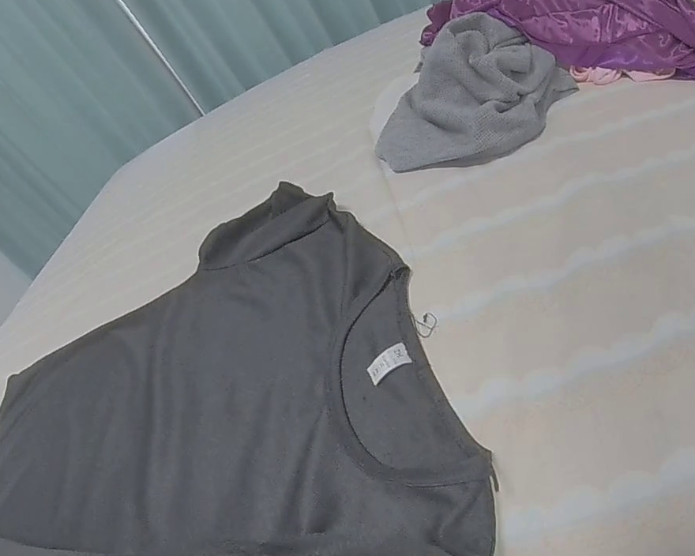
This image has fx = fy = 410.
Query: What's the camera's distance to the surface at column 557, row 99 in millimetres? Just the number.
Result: 460
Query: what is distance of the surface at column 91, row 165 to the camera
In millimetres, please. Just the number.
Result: 1779
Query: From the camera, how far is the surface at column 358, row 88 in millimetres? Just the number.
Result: 778
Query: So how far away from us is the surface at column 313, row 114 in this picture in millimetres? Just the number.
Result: 772
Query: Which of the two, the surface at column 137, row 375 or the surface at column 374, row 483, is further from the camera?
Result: surface at column 137, row 375
